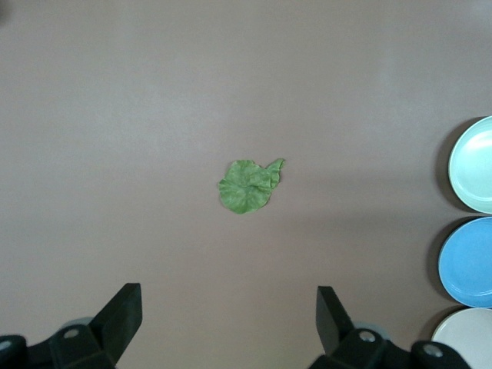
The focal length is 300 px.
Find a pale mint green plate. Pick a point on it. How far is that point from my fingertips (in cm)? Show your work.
Where the fingertips would meet: at (229, 300), depth ≈ 16.4 cm
Pale mint green plate: at (470, 161), depth ≈ 59.3 cm
Forward = object depth − fingertip depth = 59.3 − 16.4 = 42.9 cm
Right of the fingertips ≈ 45.7 cm
Down from the fingertips ≈ -11.6 cm
Distance = √(forward² + right² + down²) = √(42.9² + 45.7² + (-11.6)²) = 63.7 cm
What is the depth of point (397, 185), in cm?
61.7
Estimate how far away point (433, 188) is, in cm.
61.6
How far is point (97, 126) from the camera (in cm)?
61.1
